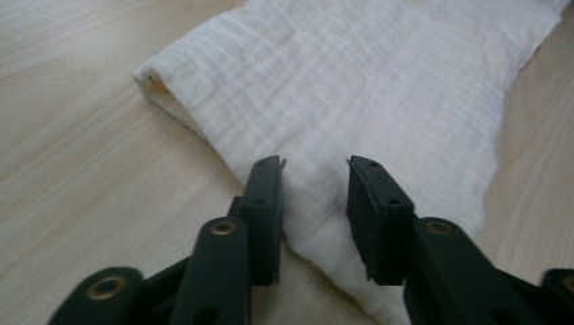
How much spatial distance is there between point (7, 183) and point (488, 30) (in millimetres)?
261

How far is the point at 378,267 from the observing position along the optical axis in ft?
0.245

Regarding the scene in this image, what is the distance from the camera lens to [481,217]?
115 mm

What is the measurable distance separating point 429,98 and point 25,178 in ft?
0.580

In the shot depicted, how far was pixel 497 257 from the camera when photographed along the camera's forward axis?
0.395ft

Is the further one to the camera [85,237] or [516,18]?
[516,18]

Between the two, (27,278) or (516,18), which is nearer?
(27,278)

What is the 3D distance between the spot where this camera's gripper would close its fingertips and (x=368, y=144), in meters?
0.028

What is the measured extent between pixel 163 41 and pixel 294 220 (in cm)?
11.4

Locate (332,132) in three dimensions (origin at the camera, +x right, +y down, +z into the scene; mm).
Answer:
(18, -12, 117)

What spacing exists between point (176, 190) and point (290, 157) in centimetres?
4.6

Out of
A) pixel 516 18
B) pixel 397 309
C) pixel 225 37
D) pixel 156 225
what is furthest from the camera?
pixel 516 18

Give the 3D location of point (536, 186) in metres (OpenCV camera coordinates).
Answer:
(0.121, 0.011, 0.141)

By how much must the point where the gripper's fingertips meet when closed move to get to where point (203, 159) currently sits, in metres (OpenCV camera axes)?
(-0.043, -0.009, 0.005)

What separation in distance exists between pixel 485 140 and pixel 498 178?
0.062 ft

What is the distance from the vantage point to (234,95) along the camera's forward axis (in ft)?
0.362

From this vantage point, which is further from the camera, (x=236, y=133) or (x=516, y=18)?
(x=516, y=18)

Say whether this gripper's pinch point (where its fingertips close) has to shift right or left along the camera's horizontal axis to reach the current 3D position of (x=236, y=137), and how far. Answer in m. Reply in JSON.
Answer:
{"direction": "left", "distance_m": 0.027}

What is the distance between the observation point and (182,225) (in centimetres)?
10.7

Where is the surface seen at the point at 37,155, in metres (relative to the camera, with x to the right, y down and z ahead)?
(-0.094, -0.003, 0.109)

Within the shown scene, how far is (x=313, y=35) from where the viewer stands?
15.4 cm

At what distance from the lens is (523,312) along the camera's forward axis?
4.8 centimetres

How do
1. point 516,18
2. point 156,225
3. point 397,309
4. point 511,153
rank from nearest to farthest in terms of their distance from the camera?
point 397,309, point 156,225, point 511,153, point 516,18

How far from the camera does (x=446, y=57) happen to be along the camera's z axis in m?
0.171

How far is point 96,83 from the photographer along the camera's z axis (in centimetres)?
12.8

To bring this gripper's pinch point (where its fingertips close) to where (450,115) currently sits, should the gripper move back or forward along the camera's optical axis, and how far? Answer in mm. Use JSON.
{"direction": "forward", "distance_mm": 28}

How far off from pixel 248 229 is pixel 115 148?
76 mm
